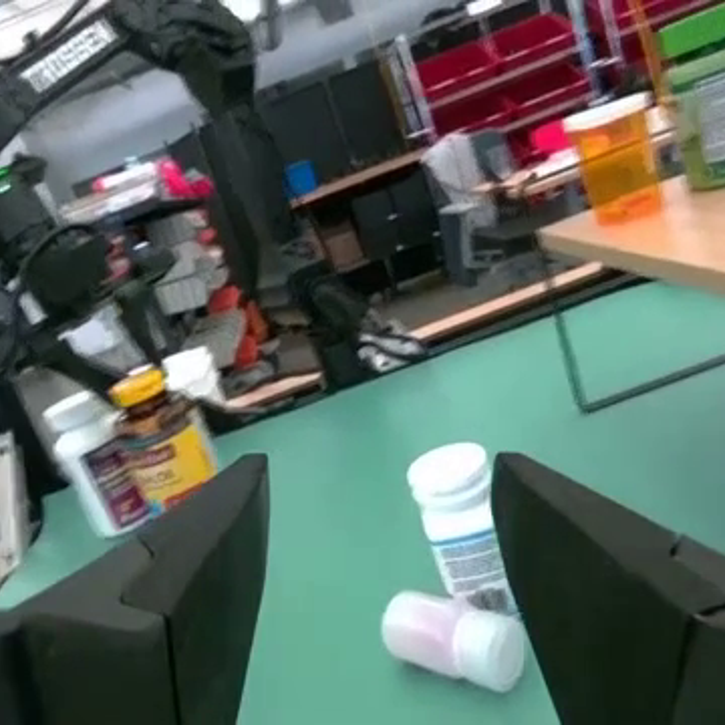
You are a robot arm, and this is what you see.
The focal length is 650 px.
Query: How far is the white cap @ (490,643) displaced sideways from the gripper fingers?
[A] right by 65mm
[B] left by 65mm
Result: A
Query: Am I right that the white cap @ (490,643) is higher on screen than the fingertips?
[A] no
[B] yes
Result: A
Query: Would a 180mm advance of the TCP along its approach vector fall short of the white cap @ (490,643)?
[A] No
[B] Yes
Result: A
